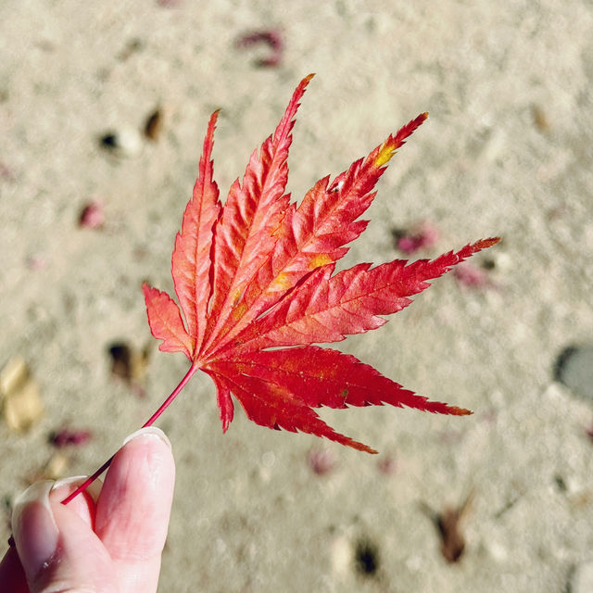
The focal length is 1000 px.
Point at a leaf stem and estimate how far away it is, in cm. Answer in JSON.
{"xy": [145, 423], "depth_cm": 19.1}
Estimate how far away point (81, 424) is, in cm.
27.2
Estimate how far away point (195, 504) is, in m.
0.263
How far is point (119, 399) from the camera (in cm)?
27.6
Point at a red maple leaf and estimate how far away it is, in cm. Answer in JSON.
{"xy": [285, 290], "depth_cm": 18.0}
